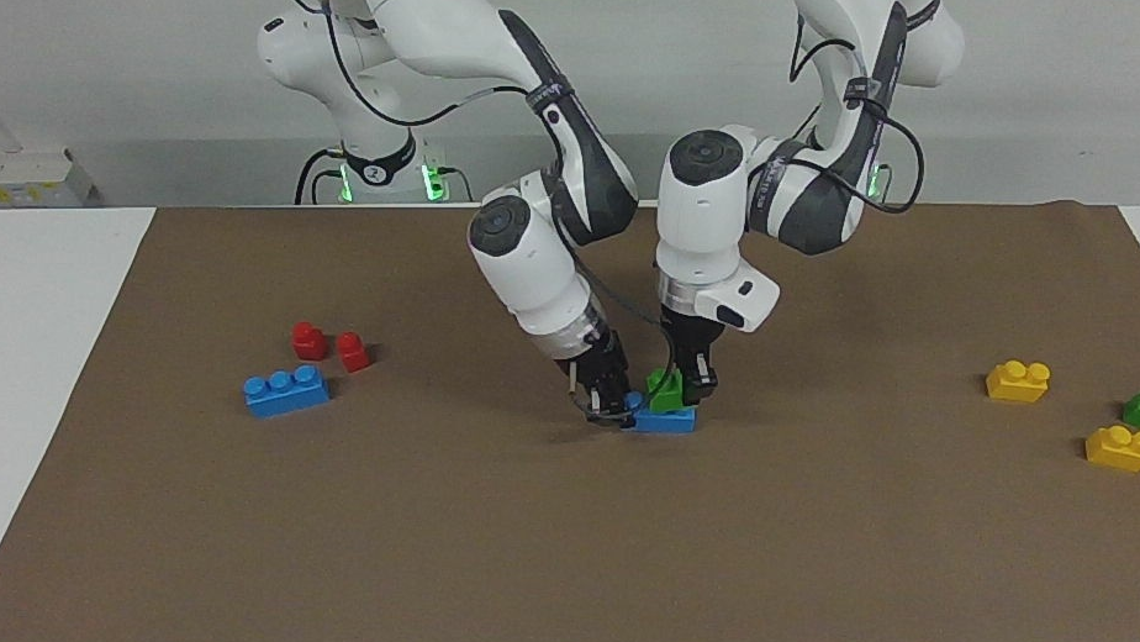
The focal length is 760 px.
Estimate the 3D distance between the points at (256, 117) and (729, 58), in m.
1.134
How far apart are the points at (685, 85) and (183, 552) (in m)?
1.426
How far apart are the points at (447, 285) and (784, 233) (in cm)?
56.9
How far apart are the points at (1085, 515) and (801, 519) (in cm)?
35.5
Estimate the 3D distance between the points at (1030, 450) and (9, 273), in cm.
147.9
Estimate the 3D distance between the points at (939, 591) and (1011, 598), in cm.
8.3
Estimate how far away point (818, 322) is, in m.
1.109
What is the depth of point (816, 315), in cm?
111.7
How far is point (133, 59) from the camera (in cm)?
167.6
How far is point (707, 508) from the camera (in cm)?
94.0
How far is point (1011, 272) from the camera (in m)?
1.173
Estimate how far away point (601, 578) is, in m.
0.886
